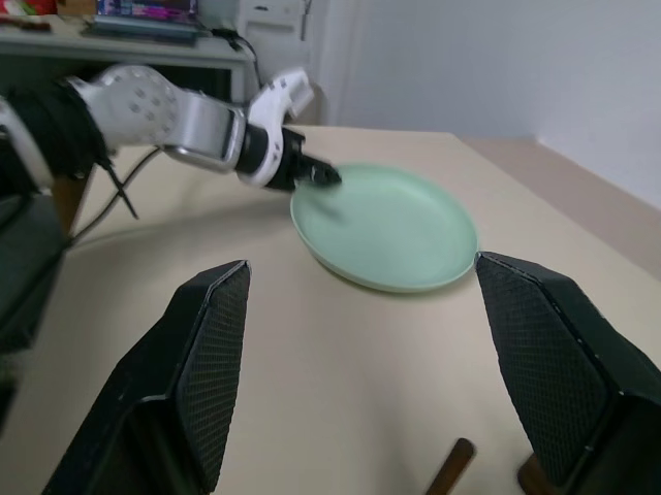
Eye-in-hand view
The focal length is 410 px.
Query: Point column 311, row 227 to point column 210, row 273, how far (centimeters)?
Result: 33.1 cm
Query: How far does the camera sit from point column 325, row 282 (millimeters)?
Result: 360 mm
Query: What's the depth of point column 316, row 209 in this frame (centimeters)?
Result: 44.4 cm
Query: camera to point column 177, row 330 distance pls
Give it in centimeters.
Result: 6.6 cm
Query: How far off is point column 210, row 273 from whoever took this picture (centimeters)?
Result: 8.7 cm
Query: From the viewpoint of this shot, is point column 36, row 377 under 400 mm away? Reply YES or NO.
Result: YES
